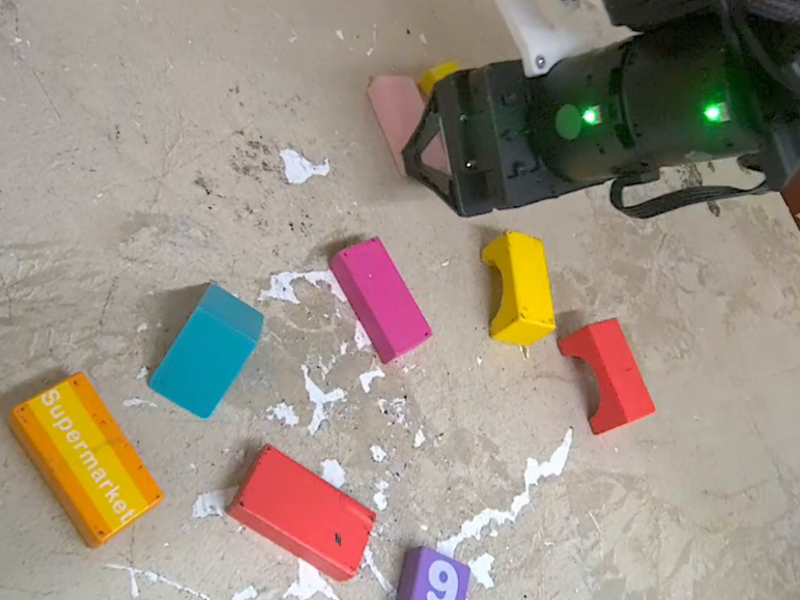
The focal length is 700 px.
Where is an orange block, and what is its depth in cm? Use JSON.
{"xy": [78, 448], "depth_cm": 26.3}
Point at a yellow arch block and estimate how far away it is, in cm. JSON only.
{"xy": [526, 322], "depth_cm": 40.4}
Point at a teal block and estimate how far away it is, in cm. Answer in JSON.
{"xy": [208, 352], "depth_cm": 30.2}
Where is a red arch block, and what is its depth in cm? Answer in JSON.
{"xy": [596, 344], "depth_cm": 42.8}
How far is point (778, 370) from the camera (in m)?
0.59
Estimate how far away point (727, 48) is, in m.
0.26
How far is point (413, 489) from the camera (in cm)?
35.2
